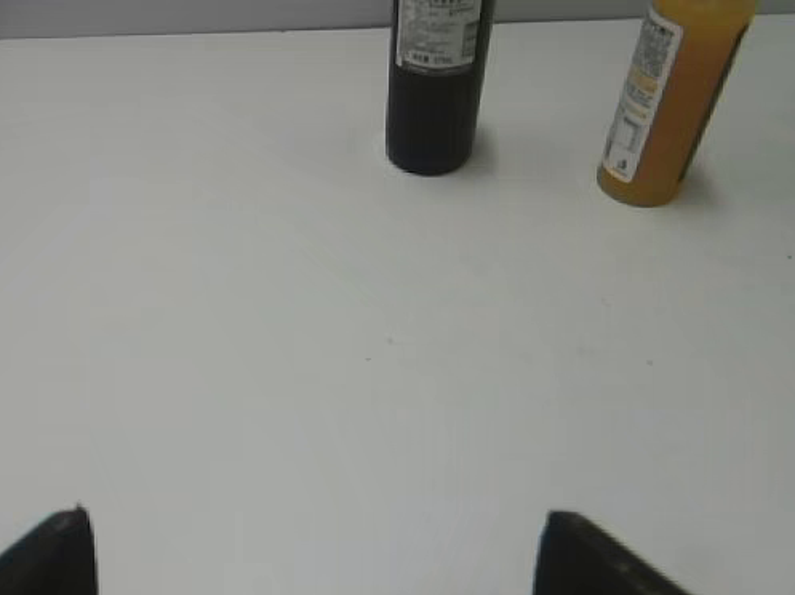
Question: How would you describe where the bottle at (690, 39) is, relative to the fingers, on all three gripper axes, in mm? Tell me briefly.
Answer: 186 millimetres right, 85 millimetres up and 315 millimetres forward, gripper frame.

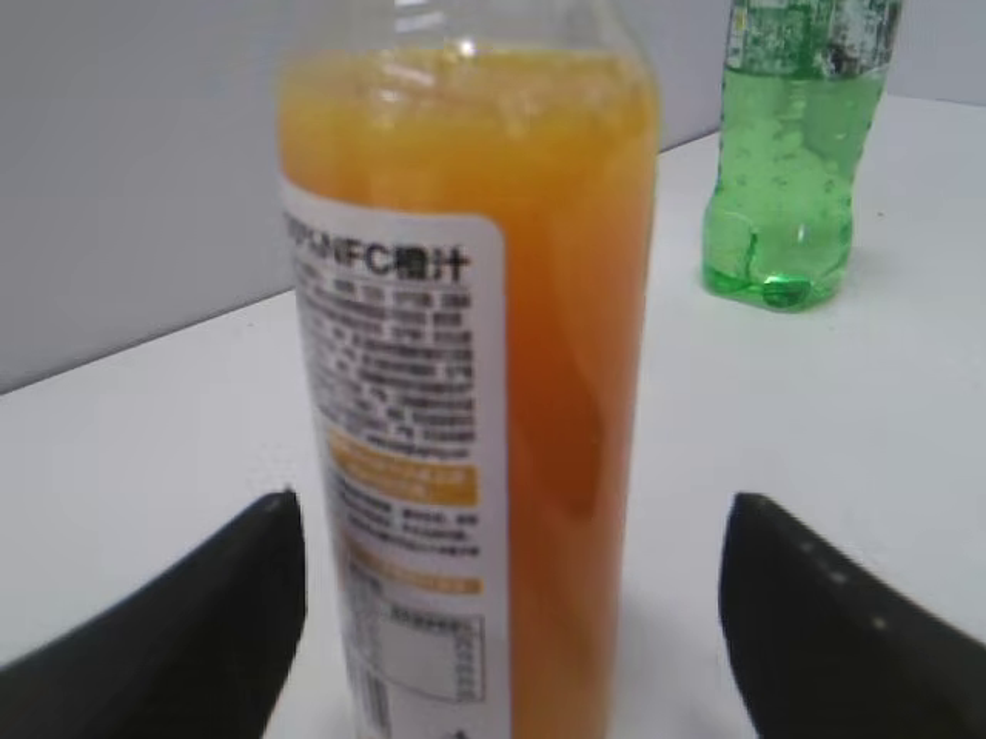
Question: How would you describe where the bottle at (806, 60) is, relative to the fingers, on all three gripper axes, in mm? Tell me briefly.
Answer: 117 millimetres right, 74 millimetres up and 217 millimetres forward, gripper frame.

